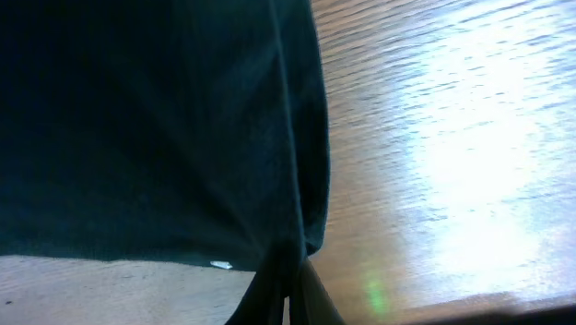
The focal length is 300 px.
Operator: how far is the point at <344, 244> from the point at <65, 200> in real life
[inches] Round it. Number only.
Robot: 5
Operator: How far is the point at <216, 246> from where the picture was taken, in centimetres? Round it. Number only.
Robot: 15
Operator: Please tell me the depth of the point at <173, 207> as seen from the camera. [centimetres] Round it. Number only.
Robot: 14
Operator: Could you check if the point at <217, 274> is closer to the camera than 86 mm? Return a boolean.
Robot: false
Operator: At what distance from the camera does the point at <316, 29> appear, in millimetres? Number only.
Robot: 91
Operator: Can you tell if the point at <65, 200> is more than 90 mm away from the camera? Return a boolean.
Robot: true
